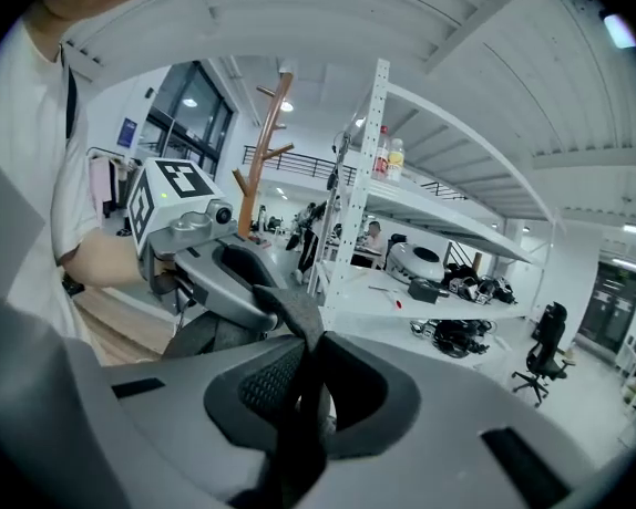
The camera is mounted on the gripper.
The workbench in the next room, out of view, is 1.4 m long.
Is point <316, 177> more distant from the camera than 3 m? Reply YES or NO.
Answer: YES
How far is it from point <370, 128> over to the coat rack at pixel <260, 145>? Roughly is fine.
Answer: approx. 0.4 m
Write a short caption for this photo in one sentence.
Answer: A person holds a gripper device beside a white metal shelf in a bright, open workspace.
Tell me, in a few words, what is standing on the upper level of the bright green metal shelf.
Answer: The shelf is white; it holds bottles.
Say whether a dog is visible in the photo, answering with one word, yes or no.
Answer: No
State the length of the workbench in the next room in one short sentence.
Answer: The workbench in the next room is 1.4 m long.
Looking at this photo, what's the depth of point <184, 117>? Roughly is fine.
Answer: approx. 2.6 m
